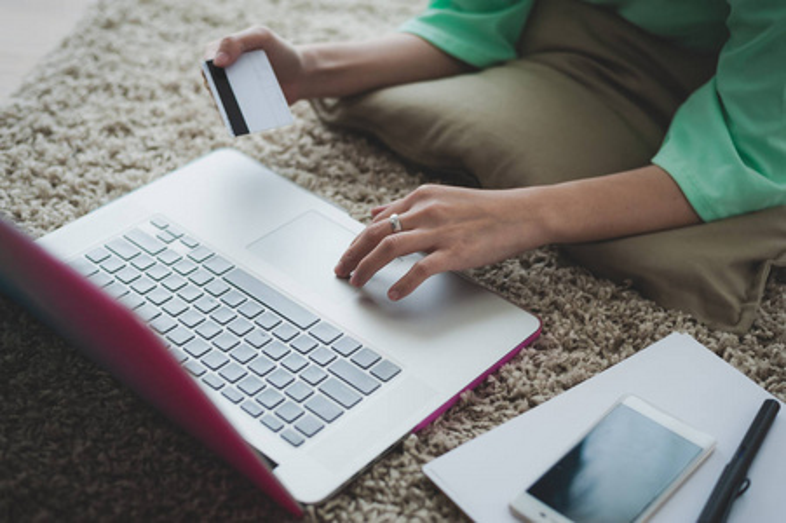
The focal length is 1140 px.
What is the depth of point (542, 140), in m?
1.15
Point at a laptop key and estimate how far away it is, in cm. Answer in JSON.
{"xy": [271, 298], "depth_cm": 99.1}
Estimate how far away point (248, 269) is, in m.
1.03
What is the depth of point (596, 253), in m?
1.08
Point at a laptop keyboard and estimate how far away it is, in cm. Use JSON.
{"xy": [237, 332], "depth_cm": 96.0}
